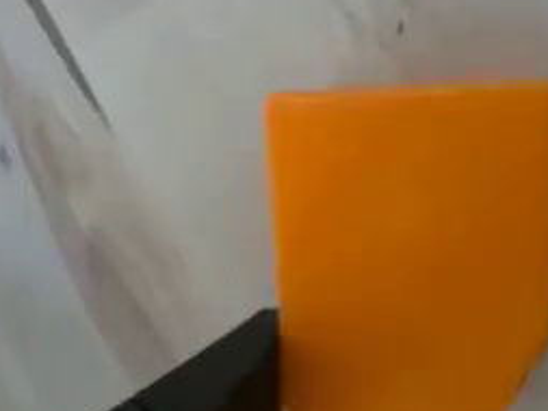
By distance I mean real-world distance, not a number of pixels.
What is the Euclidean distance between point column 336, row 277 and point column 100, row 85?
0.065 m
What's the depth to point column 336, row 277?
0.091 m
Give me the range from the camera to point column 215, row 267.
0.131 m
